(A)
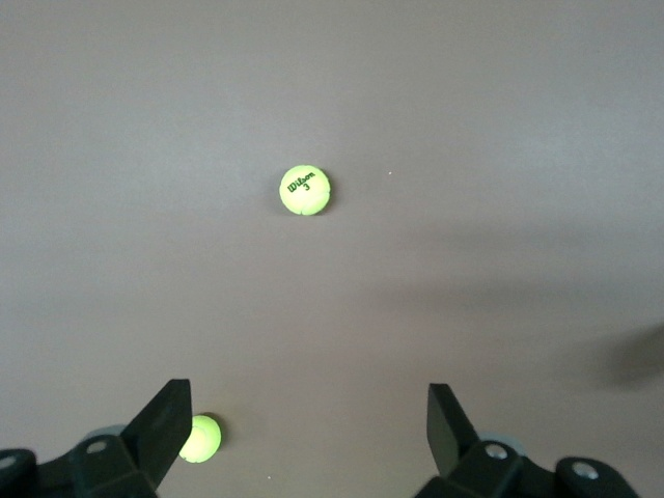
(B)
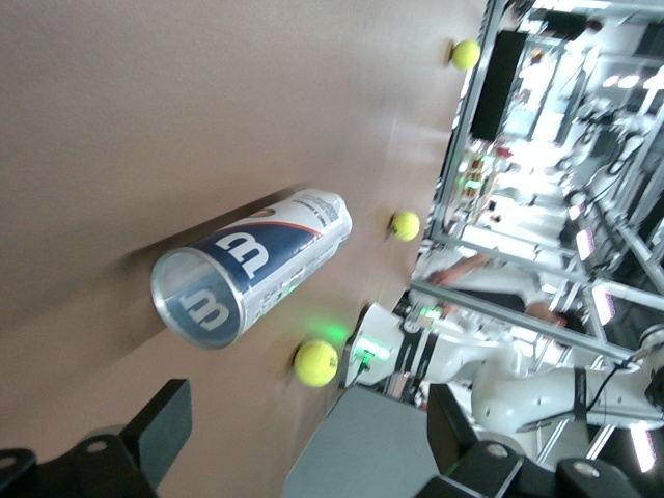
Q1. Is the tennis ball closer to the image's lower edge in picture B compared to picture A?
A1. no

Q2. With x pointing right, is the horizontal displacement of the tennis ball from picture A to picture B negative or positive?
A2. positive

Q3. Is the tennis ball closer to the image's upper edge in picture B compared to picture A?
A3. yes

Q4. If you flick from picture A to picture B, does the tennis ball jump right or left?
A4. right

